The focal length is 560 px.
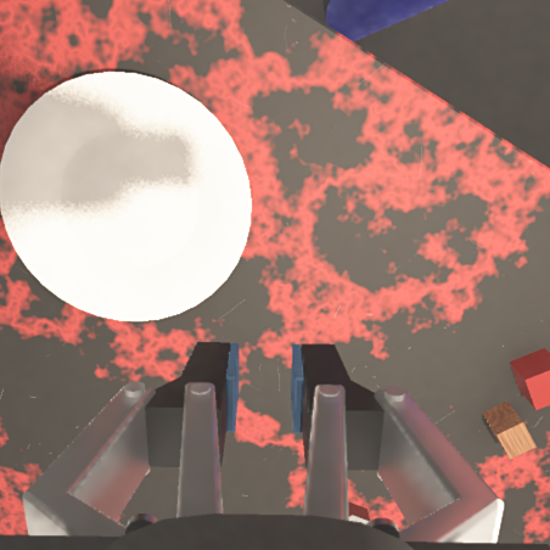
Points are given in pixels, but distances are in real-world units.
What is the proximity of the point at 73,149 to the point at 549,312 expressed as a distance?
1.294 ft

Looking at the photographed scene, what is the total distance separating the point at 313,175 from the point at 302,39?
0.095 meters

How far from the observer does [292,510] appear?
0.526 m

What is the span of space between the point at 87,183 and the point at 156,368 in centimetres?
16.2

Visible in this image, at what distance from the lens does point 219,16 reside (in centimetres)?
38.8

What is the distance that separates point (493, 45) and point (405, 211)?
815mm

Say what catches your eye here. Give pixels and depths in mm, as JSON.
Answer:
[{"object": "cube", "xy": [540, 379], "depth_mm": 450}, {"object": "plate", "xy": [124, 196], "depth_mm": 423}, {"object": "block", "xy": [509, 430], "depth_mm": 462}]

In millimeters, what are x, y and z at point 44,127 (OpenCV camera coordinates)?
(-163, -104, 396)

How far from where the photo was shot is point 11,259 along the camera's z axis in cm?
44.2

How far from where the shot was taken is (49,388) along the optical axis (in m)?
0.480

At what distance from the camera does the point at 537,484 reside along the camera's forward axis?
52.1cm

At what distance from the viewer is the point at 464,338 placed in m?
0.471

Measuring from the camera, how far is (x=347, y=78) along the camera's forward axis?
0.403 metres

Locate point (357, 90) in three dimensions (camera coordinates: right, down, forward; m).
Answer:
(0.059, -0.132, 0.406)

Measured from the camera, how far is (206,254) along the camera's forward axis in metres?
0.432

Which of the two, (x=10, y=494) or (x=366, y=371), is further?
(x=10, y=494)
